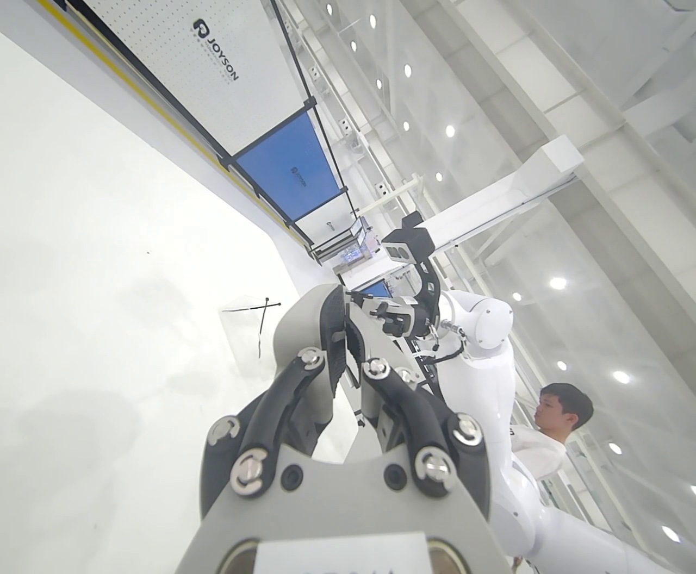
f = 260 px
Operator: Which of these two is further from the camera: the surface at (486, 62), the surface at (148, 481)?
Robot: That's the surface at (486, 62).
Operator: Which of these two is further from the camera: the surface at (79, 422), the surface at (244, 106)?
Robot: That's the surface at (244, 106).
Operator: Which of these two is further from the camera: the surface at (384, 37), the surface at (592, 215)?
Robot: That's the surface at (384, 37).
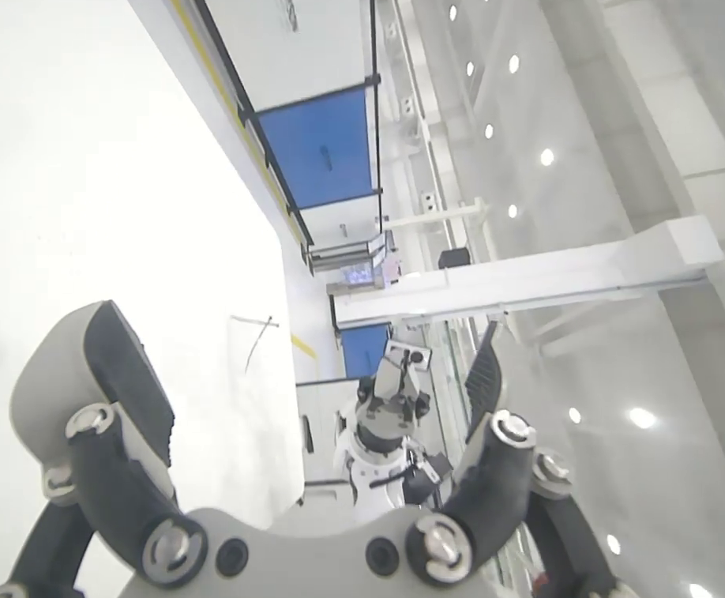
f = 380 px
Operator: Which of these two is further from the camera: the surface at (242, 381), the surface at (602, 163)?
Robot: That's the surface at (602, 163).
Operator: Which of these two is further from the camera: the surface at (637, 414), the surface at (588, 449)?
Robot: That's the surface at (588, 449).
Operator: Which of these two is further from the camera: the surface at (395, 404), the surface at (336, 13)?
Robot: That's the surface at (336, 13).
